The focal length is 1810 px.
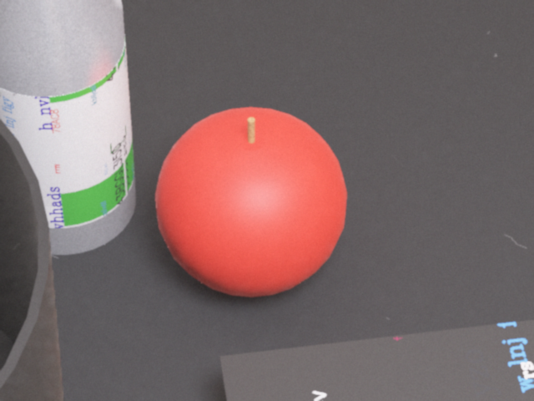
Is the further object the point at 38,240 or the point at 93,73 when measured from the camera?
the point at 93,73

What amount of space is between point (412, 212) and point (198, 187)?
0.10 m

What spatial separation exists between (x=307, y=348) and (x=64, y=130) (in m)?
0.11

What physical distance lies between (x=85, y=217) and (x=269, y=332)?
79 millimetres

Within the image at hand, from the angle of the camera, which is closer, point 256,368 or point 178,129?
point 256,368

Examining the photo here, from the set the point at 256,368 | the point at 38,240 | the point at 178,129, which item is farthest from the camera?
the point at 178,129

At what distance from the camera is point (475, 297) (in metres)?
0.65

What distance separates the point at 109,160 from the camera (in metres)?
0.64

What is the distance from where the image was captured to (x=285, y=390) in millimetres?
591

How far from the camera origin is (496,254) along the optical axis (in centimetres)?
66.6

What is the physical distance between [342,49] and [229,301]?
13.8 centimetres

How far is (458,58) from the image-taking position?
0.73 m

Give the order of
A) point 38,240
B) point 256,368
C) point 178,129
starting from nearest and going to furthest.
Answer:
point 38,240
point 256,368
point 178,129

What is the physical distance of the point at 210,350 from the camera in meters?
0.64

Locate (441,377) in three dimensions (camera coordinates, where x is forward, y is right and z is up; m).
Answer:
(0.595, 0.057, -0.058)

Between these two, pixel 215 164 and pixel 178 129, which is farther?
pixel 178 129

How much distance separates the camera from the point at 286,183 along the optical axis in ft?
2.00

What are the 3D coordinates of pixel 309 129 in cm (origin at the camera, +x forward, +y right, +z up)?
(63.3, 1.5, 2.5)

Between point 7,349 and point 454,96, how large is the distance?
210 millimetres

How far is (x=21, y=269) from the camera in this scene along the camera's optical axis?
1.923 feet

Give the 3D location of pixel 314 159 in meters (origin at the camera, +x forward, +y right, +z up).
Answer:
(0.620, 0.016, 0.014)

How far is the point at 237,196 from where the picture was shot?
0.61 metres

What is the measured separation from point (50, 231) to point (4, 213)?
79mm
